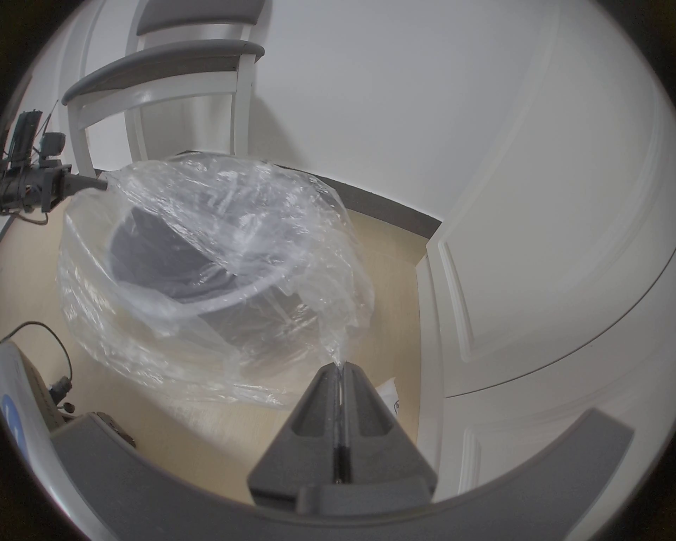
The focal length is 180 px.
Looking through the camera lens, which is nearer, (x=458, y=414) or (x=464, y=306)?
(x=458, y=414)

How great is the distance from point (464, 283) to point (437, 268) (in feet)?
0.372

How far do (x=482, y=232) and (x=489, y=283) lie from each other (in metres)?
0.103

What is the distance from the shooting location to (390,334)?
38.9cm

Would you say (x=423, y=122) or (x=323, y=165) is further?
(x=323, y=165)

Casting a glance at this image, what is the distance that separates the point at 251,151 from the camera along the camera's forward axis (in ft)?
1.914

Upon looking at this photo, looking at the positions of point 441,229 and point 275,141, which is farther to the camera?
point 275,141

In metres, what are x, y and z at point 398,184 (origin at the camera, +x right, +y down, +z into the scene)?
(0.213, -0.306, 0.584)

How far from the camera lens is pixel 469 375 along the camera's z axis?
0.208 meters

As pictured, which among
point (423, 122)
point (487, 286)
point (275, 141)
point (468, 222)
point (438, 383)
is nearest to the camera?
point (487, 286)

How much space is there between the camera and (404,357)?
1.180ft

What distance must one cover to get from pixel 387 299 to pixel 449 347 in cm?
19.9

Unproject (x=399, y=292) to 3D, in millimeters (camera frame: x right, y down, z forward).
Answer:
(168, 56, 479)

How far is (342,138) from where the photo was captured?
511mm

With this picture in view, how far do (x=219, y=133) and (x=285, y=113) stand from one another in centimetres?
29.9

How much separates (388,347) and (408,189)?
0.525 metres

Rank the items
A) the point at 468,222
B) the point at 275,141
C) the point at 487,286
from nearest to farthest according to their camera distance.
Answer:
the point at 487,286, the point at 468,222, the point at 275,141

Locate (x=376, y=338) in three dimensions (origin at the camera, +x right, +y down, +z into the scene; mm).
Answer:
(85, 144, 376)

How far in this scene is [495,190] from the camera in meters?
0.252

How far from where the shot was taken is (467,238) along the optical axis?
1.042ft

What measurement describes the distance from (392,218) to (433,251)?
285mm

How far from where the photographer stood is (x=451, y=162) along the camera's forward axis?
18.84 inches

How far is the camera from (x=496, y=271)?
22.3 centimetres
